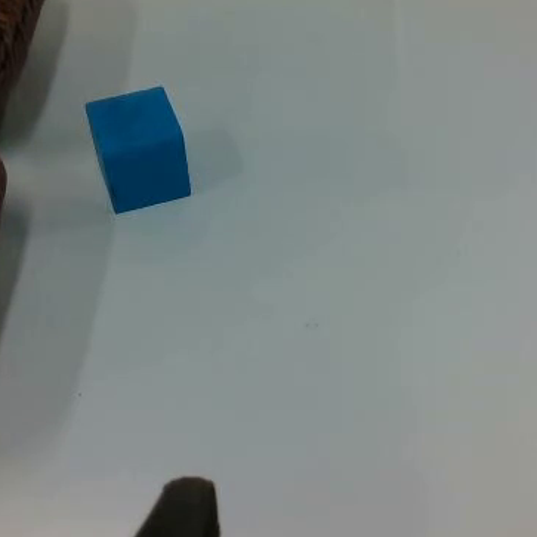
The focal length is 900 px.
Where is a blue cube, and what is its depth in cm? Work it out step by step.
Pixel: (138, 148)
Edges: (127, 94), (155, 204)
Apparent size = √((155 - 127)² + (204 - 94)²) = 114 px
Real size ≈ 6.8 cm
Distance from the camera = focal length × real size / apparent size = 900 × 6.8 / 114 = 53.7 cm
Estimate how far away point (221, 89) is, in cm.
62.3
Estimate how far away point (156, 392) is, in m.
0.463
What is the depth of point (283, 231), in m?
0.533
